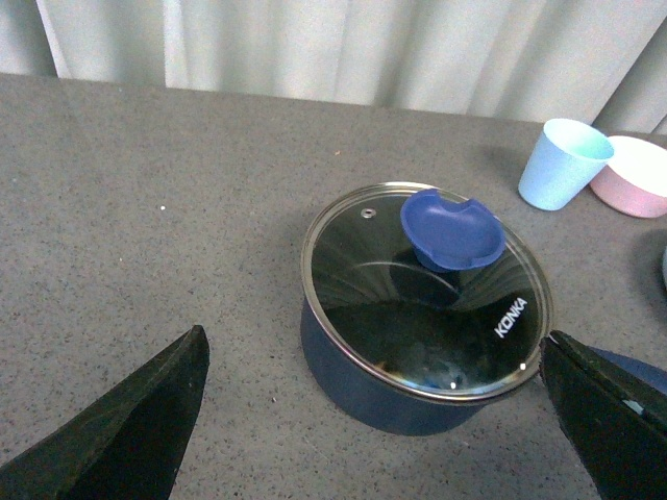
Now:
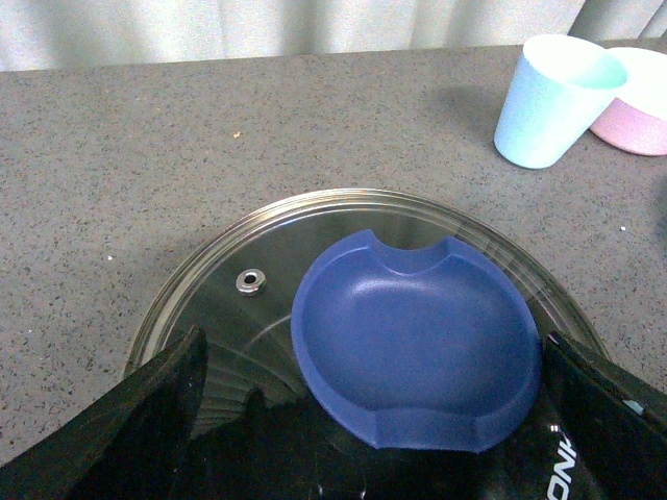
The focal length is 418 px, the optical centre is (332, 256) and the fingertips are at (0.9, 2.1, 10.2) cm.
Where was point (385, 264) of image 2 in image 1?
[441, 205]
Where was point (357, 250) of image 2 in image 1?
[429, 195]
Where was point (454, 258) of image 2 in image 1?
[469, 209]
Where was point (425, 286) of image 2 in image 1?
[458, 217]
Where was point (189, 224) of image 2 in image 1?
[303, 202]
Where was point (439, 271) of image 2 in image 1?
[465, 212]
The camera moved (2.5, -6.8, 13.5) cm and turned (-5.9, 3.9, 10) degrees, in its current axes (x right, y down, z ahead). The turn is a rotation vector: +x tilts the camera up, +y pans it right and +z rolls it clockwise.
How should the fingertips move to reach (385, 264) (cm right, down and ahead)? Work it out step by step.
In image 1: (441, 205)
Lens distortion: small
Corrected for the turn = (441, 205) rotated by (5.9, -3.9, -10) degrees = (399, 146)
Parallax in y = 146 − 264 = -118 px
Pixels from centre = 146 − 256 = -110 px
Depth = (focal length × move down − pixels from centre × move ahead) ÷ parallax = (418 × (-6.8) − (-110) × 13.5) ÷ (-118) = (-2842.4 − (-1485)) ÷ (-118) = -1357.4 ÷ (-118) = 11.5 cm
Right of the camera = (x − centre x) × depth ÷ focal length = (385 − 332) × 11.5 ÷ 418 = 1.5 cm
Down from the camera = (y − centre y) × depth ÷ focal length = (264 − 256) × 11.5 ÷ 418 = 0.2 cm
Offset = (right, down, depth) − fingertips = (1.5, 0.2, 11.5) − (0.9, 2.1, 10.2) = (0.6, -1.9, 1.3) cm
Between the fingers? no
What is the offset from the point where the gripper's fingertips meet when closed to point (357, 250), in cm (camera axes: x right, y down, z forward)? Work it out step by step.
In image 1: (429, 195)
Lens distortion: small
Corrected for the turn = (429, 195) rotated by (5.9, -3.9, -10) degrees = (385, 138)
Parallax in y = 138 − 250 = -112 px
Pixels from centre = 138 − 256 = -118 px
Depth = (focal length × move down − pixels from centre × move ahead) ÷ parallax = (418 × (-6.8) − (-118) × 13.5) ÷ (-112) = (-2842.4 − (-1593)) ÷ (-112) = -1249.4 ÷ (-112) = 11.2 cm
Right of the camera = (x − centre x) × depth ÷ focal length = (357 − 332) × 11.2 ÷ 418 = 0.7 cm
Down from the camera = (y − centre y) × depth ÷ focal length = (250 − 256) × 11.2 ÷ 418 = -0.2 cm
Offset = (right, down, depth) − fingertips = (0.7, -0.2, 11.2) − (0.9, 2.1, 10.2) = (-0.2, -2.3, 1.0) cm
Between the fingers? no
